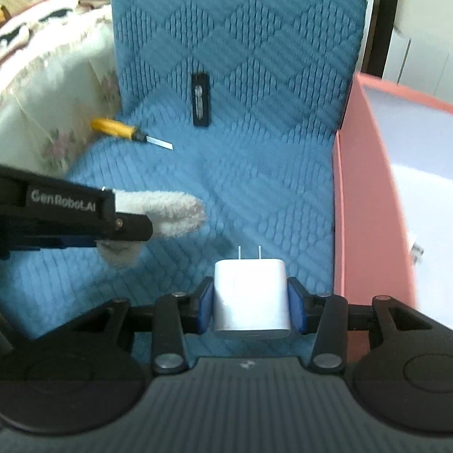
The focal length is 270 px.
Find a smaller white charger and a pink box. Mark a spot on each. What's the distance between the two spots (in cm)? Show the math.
Smaller white charger: at (251, 301), depth ≈ 11.7 cm
Pink box: at (419, 166), depth ≈ 33.0 cm
Gap across the image ≈ 27.6 cm
Depth gap = 33.0 − 11.7 = 21.3 cm
Distance = √(gap across the image² + depth gap²) = √(27.6² + 21.3²) = 34.9 cm
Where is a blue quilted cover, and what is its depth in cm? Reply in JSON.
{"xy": [278, 56], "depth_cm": 29.8}
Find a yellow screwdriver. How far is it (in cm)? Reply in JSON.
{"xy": [102, 125], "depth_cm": 35.6}
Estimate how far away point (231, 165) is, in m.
0.33
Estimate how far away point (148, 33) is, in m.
0.30
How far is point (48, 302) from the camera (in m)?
0.20
